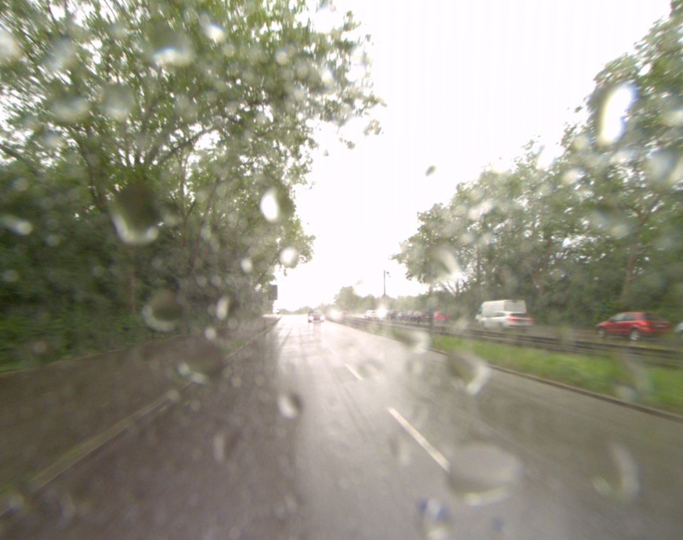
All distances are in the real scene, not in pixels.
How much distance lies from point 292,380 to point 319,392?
5.24 ft

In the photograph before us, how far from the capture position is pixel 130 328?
54.4 feet

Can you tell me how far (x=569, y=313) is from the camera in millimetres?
40879

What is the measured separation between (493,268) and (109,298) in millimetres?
49531

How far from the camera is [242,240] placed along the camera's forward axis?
43.1 meters

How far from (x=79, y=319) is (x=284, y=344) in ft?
33.4

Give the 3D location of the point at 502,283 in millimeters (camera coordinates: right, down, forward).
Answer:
(15870, 1539, 47971)

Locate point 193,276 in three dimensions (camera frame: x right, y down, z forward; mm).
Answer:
(-8860, 413, 26348)

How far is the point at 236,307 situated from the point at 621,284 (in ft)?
110

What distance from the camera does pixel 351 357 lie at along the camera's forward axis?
15532 mm

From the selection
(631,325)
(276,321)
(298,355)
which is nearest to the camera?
(298,355)

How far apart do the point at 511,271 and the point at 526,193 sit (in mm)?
10063

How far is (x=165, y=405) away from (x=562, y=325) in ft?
134

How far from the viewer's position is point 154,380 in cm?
986

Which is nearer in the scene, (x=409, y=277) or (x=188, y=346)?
(x=188, y=346)

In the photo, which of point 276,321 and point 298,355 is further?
point 276,321

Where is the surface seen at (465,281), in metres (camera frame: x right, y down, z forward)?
(18.17, 2.04, 71.37)

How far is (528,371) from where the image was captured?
10.5 metres

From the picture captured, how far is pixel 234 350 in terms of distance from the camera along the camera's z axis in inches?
653

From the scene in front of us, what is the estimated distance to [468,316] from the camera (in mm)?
62282

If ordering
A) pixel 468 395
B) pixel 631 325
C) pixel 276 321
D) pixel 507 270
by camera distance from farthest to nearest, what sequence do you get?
pixel 276 321 → pixel 507 270 → pixel 631 325 → pixel 468 395

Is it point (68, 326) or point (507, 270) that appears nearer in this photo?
point (68, 326)

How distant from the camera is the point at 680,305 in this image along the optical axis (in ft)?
109
